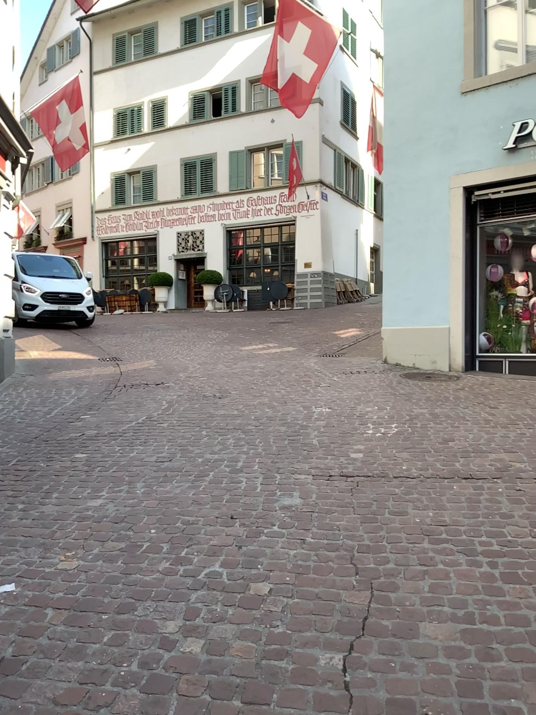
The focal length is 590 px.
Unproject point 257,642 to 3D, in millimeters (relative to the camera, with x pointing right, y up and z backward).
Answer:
(-45, -1041, -2158)

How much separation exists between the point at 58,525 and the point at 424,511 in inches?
78.3

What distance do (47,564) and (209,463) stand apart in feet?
5.11

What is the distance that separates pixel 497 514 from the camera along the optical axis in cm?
312

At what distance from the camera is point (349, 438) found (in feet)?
15.2

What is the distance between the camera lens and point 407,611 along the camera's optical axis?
2309 mm

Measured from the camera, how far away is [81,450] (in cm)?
469

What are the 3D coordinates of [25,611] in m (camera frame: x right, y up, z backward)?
(-1.00, -1.05, -2.44)

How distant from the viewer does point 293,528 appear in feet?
10.1

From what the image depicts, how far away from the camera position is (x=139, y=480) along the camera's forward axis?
3922mm

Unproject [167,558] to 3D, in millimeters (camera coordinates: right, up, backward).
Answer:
(-480, -960, -2812)

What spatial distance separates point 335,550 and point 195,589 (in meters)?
0.69

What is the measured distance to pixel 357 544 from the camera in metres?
2.87

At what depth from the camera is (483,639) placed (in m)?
2.12

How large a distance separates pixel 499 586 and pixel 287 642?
3.06 feet

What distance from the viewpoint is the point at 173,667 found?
6.71 ft
